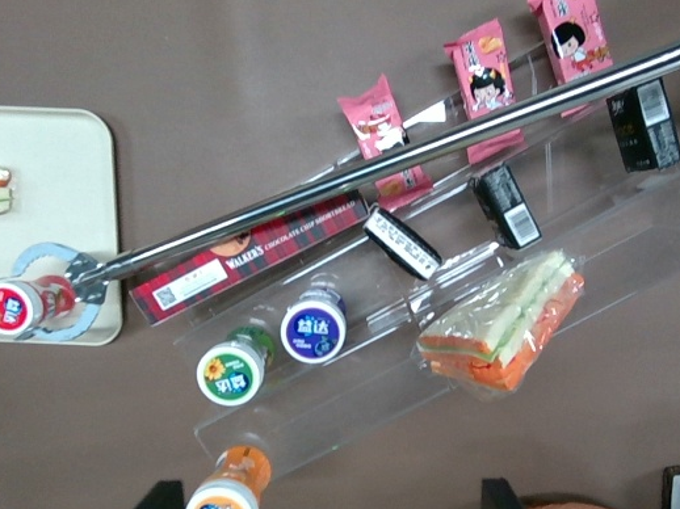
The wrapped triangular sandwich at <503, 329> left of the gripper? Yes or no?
no
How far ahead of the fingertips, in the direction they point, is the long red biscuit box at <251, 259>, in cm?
33.0 cm
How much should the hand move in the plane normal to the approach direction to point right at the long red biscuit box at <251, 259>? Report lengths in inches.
4.1 in left, 2.4 in up
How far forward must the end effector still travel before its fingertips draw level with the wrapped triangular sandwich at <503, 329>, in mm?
202 mm
